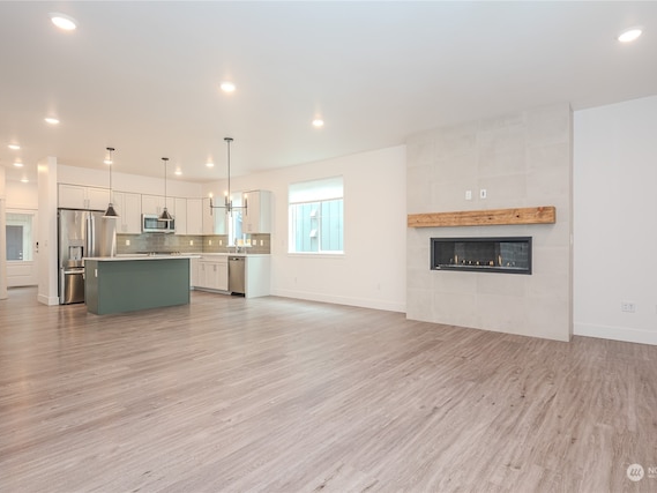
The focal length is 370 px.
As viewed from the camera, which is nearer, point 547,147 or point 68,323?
point 547,147

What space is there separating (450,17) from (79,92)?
3.81m

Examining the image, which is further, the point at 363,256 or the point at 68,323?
the point at 363,256

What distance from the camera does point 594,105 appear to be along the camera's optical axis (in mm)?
4219

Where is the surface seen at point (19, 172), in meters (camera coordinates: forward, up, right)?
(8.64, 1.67, -6.97)

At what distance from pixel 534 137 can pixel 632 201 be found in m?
1.29

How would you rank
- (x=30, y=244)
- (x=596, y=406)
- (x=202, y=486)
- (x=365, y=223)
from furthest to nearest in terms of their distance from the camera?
(x=30, y=244) → (x=365, y=223) → (x=596, y=406) → (x=202, y=486)

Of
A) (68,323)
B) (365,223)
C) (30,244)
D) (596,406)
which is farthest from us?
(30,244)

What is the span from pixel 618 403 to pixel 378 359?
1.90 meters

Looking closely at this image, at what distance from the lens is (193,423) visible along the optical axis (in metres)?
2.37

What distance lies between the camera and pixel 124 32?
2.90 m

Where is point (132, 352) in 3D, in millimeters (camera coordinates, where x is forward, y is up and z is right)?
(3918, -1102, -2029)

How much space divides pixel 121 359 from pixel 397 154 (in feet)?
15.7

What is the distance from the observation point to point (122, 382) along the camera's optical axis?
3077 mm

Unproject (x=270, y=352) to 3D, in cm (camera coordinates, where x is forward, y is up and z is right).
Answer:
(387, -111, -59)

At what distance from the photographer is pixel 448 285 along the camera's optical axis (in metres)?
5.11

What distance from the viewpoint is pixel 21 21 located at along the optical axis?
2.77 meters

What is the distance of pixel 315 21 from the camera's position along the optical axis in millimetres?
2715

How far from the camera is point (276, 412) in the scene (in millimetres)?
2497

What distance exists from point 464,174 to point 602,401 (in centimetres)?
315

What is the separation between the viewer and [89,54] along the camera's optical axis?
324cm

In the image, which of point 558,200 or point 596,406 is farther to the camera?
point 558,200

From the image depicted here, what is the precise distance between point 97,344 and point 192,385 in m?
1.94
